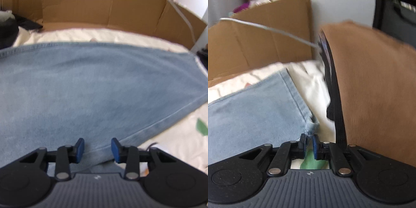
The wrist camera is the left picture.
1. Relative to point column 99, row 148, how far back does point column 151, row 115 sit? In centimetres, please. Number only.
5.0
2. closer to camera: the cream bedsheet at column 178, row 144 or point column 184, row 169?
point column 184, row 169
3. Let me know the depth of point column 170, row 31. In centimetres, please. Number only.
39.0
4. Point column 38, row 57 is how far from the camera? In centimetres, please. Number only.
22.1
